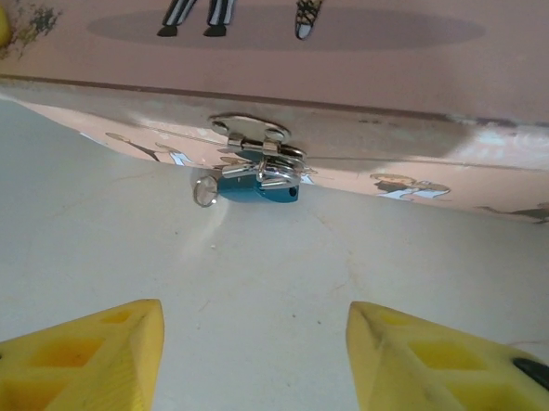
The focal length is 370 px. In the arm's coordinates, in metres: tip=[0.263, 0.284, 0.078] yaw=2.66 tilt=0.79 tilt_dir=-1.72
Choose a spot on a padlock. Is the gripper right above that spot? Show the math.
Padlock: at (262, 185)
Going straight down, the gripper lands at: (303, 307)
Gap right in the picture ≈ -0.006 m
Gap up in the picture ≈ 0.044 m
Picture right, in the arm's axes = (cos(yaw), sin(yaw)) = (cos(2.66), sin(2.66)) = (-0.886, 0.463)
Picture up, in the arm's axes = (-sin(yaw), cos(yaw)) = (-0.463, -0.886)
Move = gap right × picture right + gap up × picture up = -0.006 × (-0.886, 0.463) + 0.044 × (-0.463, -0.886) = (-0.015, -0.042) m
Target = tip + move = (0.263, 0.284) + (-0.015, -0.042) = (0.248, 0.242) m
Length of the move = √((-0.015)² + (-0.042)²) = 0.045 m
Lined up (within 0.02 m)? 0.045 ≥ 0.02, so no
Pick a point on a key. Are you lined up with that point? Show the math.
Key: at (203, 191)
Going straight down, the gripper lands at: (303, 307)
Gap right in the picture ≈ -0.048 m
Gap up in the picture ≈ 0.054 m
Picture right, in the arm's axes = (cos(yaw), sin(yaw)) = (cos(2.66), sin(2.66)) = (-0.886, 0.463)
Picture up, in the arm's axes = (-sin(yaw), cos(yaw)) = (-0.463, -0.886)
Move = gap right × picture right + gap up × picture up = -0.048 × (-0.886, 0.463) + 0.054 × (-0.463, -0.886) = (0.018, -0.070) m
Target = tip + move = (0.263, 0.284) + (0.018, -0.070) = (0.281, 0.214) m
Length of the move = √(0.018² + (-0.070)²) = 0.072 m
Lined up (within 0.02 m)? 0.072 ≥ 0.02, so no
